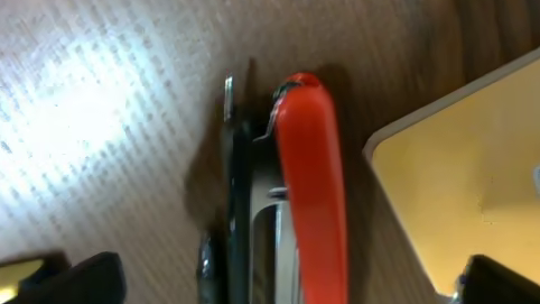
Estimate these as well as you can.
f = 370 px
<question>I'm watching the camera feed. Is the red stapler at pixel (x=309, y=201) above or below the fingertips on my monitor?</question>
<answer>above</answer>
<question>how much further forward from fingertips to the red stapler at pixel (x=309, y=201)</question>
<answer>1.4cm</answer>
